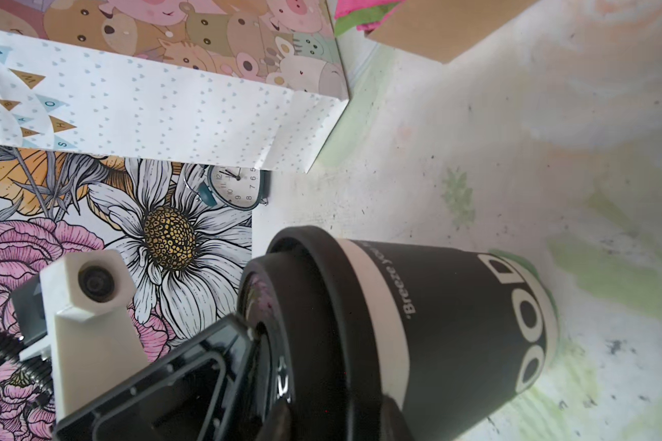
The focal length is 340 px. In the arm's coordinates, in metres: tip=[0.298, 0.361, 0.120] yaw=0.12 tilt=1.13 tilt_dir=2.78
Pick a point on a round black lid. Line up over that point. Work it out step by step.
Round black lid: at (320, 321)
Spot straight below the gripper: (437, 381)
Error right in the picture ≈ -0.006 m
Error up in the picture ≈ 0.023 m
Picture right, in the arm's axes = (cos(yaw), sin(yaw)) = (cos(0.12), sin(0.12)) = (0.993, 0.120)
Picture up, in the arm's axes = (-sin(yaw), cos(yaw)) = (-0.120, 0.993)
Move = error right · picture right + error up · picture up = -0.006 · (0.993, 0.120) + 0.023 · (-0.120, 0.993) = (-0.009, 0.022) m
New position = tip + move = (0.298, 0.361) + (-0.009, 0.022) = (0.289, 0.383) m
Length of the move = √((-0.009)² + 0.022²) = 0.024 m
Already lined up (within 0.02 m)? 0.024 ≥ 0.02, so no
